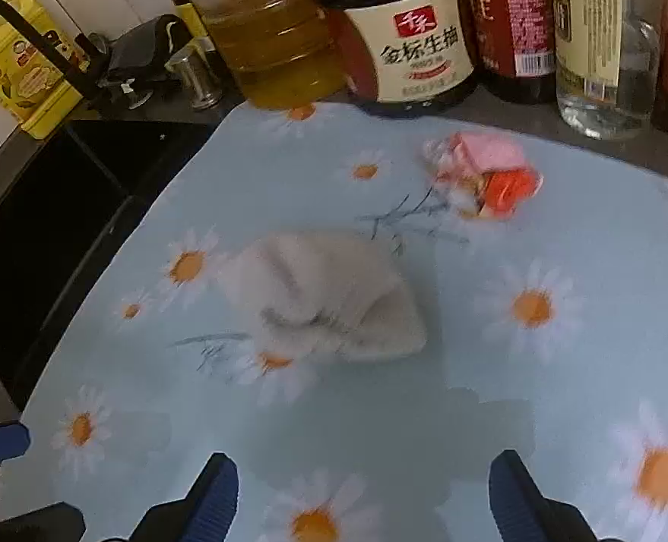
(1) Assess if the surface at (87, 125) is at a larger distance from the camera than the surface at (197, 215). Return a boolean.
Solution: true
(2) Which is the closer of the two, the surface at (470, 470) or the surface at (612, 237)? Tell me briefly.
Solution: Going with the surface at (470, 470).
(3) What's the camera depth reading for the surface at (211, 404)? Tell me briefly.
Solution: The camera is 24.4 centimetres from the surface at (211, 404).
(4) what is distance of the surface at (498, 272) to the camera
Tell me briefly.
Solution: It's about 22.8 centimetres away.
